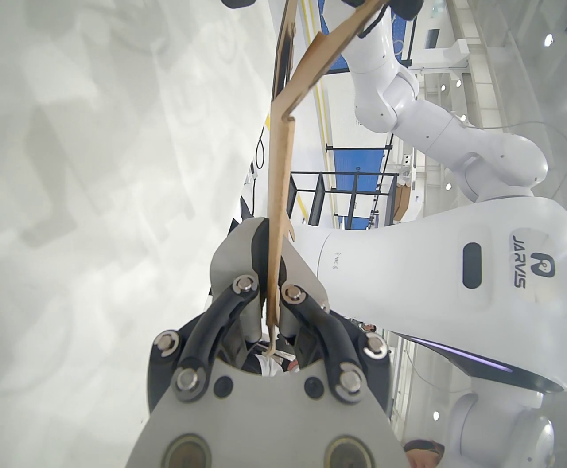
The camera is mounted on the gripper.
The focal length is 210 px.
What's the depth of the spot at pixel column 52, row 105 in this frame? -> about 0.146 meters
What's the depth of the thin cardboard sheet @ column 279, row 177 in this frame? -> about 0.076 meters
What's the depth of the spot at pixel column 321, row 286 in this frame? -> about 0.096 meters
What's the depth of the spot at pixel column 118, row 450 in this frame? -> about 0.223 meters
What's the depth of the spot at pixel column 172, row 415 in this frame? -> about 0.051 meters
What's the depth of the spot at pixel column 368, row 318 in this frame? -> about 0.443 meters
